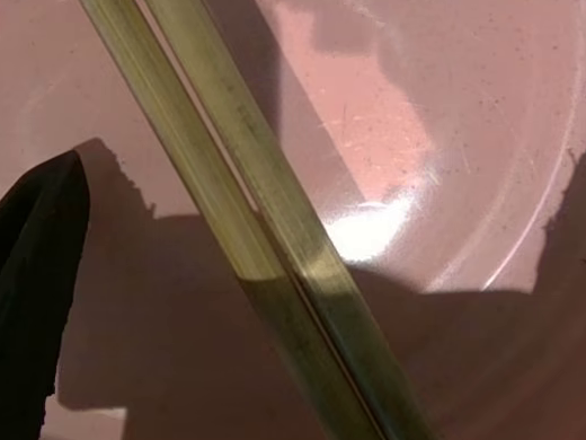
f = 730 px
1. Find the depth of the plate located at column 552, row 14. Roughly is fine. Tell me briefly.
In camera coordinates, the plate located at column 552, row 14 has a depth of 0.14 m.
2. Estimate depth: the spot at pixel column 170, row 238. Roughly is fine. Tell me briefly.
Measured from the camera, the spot at pixel column 170, row 238 is 0.14 m away.
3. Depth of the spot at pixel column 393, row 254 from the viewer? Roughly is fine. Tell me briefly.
The camera is separated from the spot at pixel column 393, row 254 by 0.14 m.
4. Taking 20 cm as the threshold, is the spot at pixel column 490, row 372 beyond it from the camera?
no
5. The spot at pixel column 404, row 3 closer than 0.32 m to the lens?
yes
